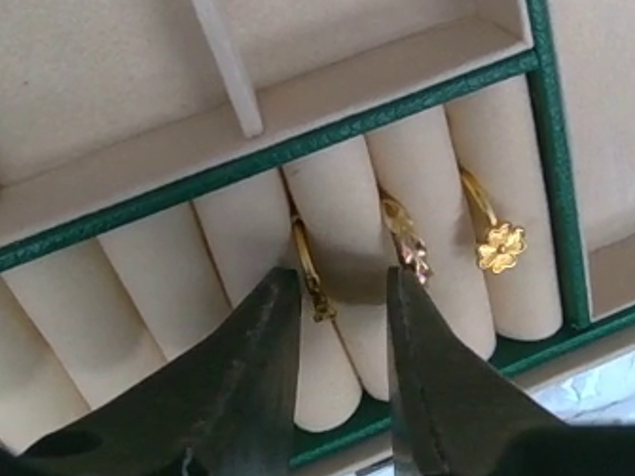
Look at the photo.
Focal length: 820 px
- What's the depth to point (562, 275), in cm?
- 16.2 cm
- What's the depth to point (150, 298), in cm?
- 14.5 cm
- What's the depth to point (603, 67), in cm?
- 15.6 cm
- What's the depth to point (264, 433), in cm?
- 8.8 cm
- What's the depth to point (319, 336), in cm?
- 15.6 cm
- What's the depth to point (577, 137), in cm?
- 16.3 cm
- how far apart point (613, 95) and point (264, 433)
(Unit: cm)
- 10.9 cm
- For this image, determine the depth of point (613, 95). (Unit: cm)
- 16.0 cm
